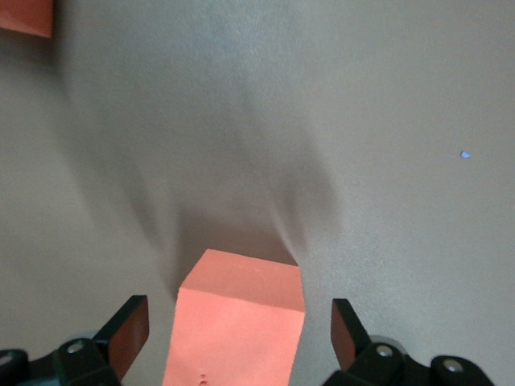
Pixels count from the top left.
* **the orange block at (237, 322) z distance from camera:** 6 inches
